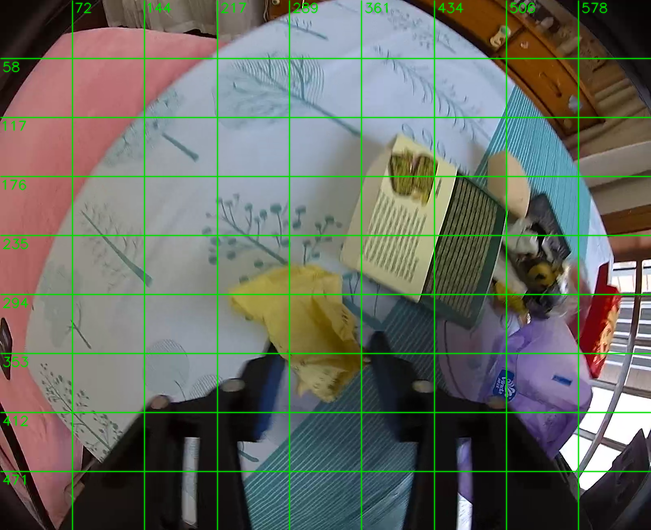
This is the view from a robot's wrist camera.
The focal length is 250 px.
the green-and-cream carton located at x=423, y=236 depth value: 120 mm.
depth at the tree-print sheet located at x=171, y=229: 129 mm.
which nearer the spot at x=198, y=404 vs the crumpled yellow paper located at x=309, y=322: The spot at x=198, y=404.
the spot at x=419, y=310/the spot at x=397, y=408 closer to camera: The spot at x=397, y=408.
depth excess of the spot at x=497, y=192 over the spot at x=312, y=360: 55 mm.
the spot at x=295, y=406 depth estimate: 137 mm.
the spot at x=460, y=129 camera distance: 166 mm.
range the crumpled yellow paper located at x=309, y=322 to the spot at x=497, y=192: 167 mm.
